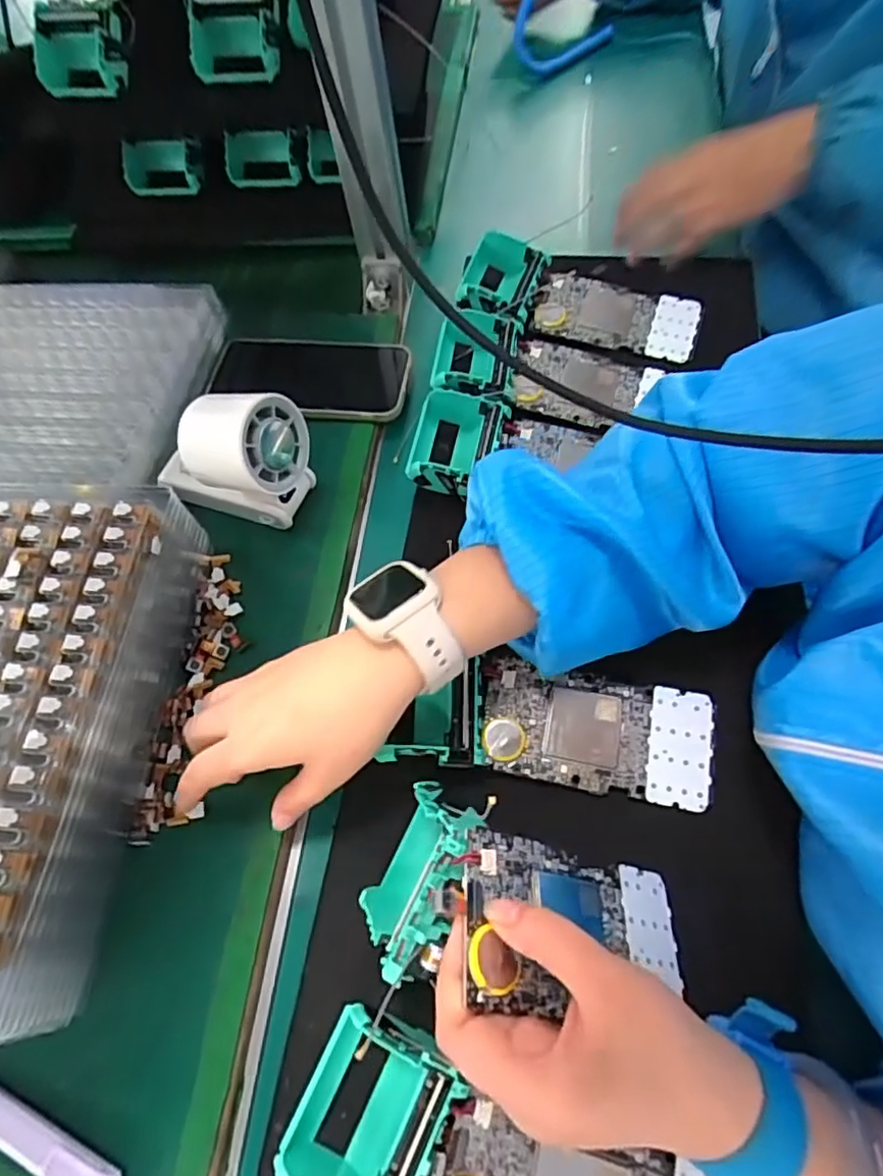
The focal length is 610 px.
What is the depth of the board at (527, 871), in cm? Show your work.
Edges: (358, 898), (678, 960)
True span ≈ 15.0 cm
Span in pixels = √((678 - 358)² + (960 - 898)²) = 326 px
Depth = focal length × true span / span in pixels = 610 × 15.0 / 326 = 28.1 cm
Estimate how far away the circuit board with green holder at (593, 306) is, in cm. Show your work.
Edges: (463, 266), (695, 346)
True span ≈ 19.4 cm
Span in pixels = √((695 - 463)² + (346 - 266)²) = 245 px
Depth = focal length × true span / span in pixels = 610 × 19.4 / 245 = 48.3 cm
